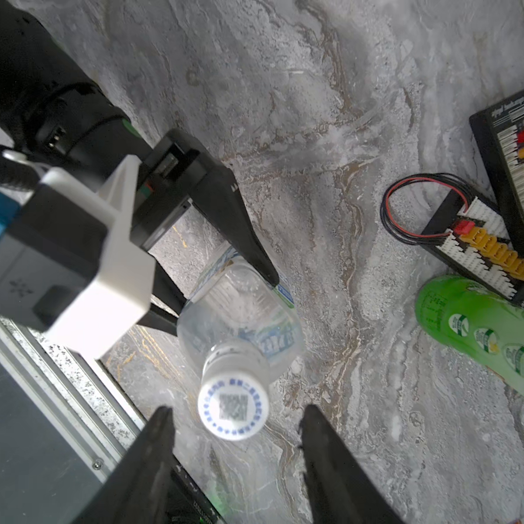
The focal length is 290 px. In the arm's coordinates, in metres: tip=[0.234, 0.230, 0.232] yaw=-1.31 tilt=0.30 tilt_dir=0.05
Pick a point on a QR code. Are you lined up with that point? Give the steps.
QR code: at (233, 402)
Going straight down, the gripper lands at: (239, 396)
Offset right in the image ≈ -0.001 m
Offset up in the image ≈ -0.002 m
Image right, in the arm's axes = (cos(yaw), sin(yaw)) = (cos(-1.31), sin(-1.31)) = (0.258, -0.966)
Image up, in the arm's axes = (-sin(yaw), cos(yaw)) = (0.966, 0.258)
Move = offset right × image right + offset up × image up = -0.001 × (0.258, -0.966) + (-0.002) × (0.966, 0.258) = (-0.002, 0.000) m
Goal = tip + move = (0.234, 0.230) + (-0.002, 0.000) = (0.232, 0.230) m
Length of the move = √((-0.002)² + 0.000²) = 0.002 m
Lined up (within 0.02 m)? 0.002 < 0.02, so yes
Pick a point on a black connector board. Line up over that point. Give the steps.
Black connector board: at (515, 129)
Going straight down, the gripper lands at: (239, 396)
Offset right in the image ≈ 0.269 m
Offset up in the image ≈ 0.132 m
Image right, in the arm's axes = (cos(yaw), sin(yaw)) = (cos(-1.31), sin(-1.31)) = (0.258, -0.966)
Image up, in the arm's axes = (-sin(yaw), cos(yaw)) = (0.966, 0.258)
Move = offset right × image right + offset up × image up = 0.269 × (0.258, -0.966) + 0.132 × (0.966, 0.258) = (0.197, -0.226) m
Goal = tip + move = (0.234, 0.230) + (0.197, -0.226) = (0.431, 0.004) m
Length of the move = √(0.197² + (-0.226)²) = 0.300 m
Lined up before the move (within 0.02 m)? 0.300 ≥ 0.02, so no
